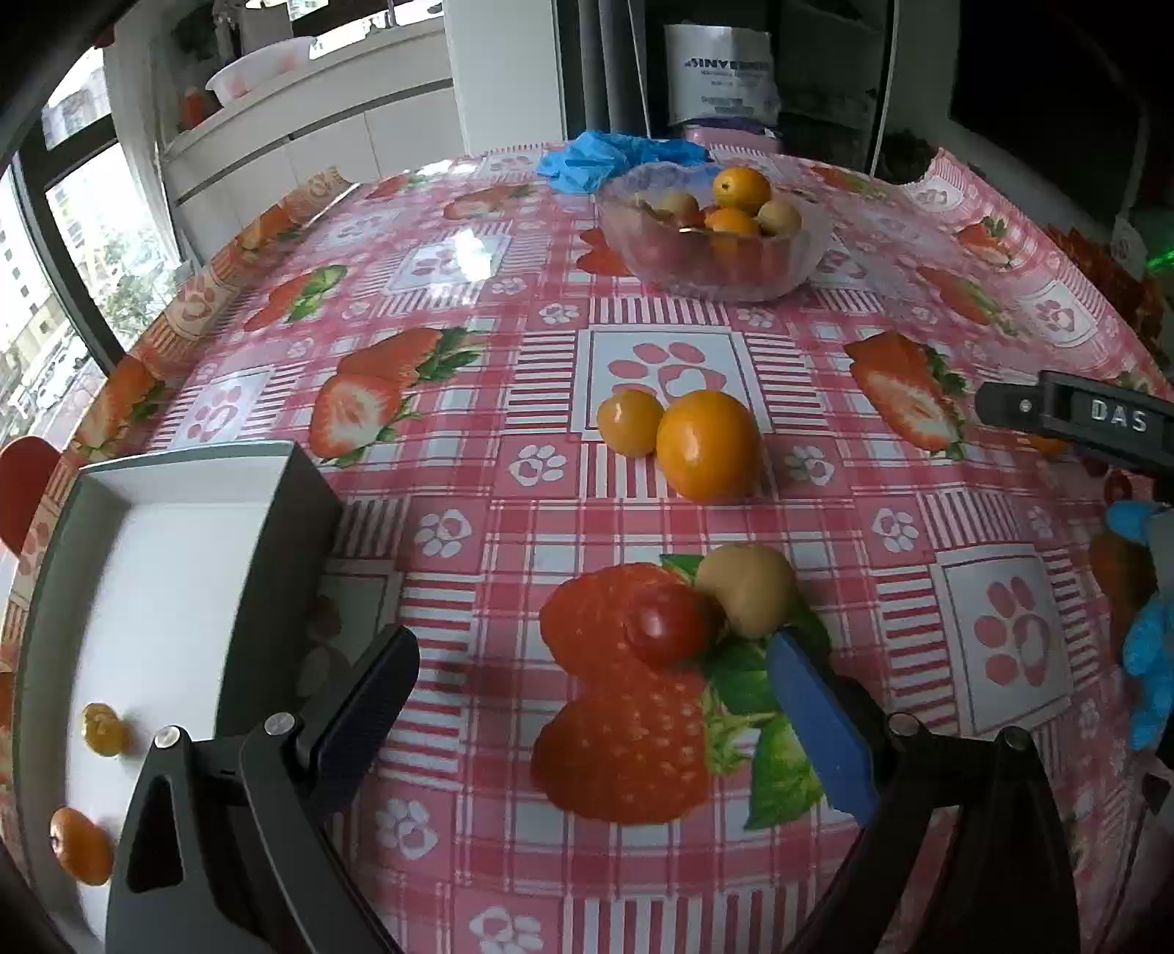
Prompt: Looking at the picture, what's the actual width of the red cherry tomato located at <670, 621>?
Response: 0.9 in.

Prompt: How far away does the red cherry tomato located at <670, 621> sit from the point where this was shot?
Response: 4.1 in.

